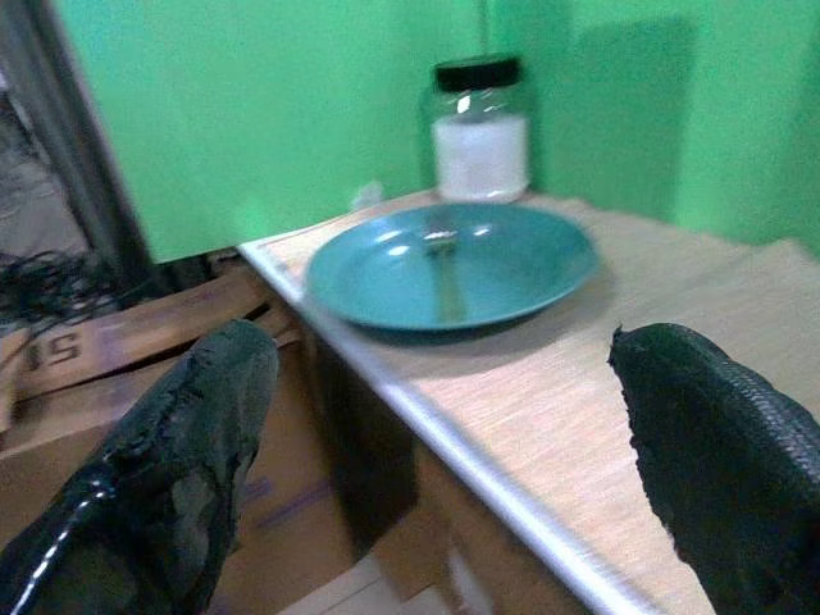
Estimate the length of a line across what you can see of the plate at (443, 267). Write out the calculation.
True size ≈ 20.6 cm
Opposite edges: (307, 282), (594, 251)
Apparent size = sqrt((594 - 307)^2 + (282 - 251)^2) = 289 px
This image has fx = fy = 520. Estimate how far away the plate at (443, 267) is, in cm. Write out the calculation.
Distance = focal length * true size / apparent size = 520 * 20.6 / 289 = 37.1 cm
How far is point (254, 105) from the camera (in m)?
0.52
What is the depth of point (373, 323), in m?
0.32
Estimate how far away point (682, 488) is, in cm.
8.0
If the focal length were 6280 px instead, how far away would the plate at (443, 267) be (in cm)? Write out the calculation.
Distance = focal length * true size / apparent size = 6280 * 20.6 / 289 = 447.6 cm
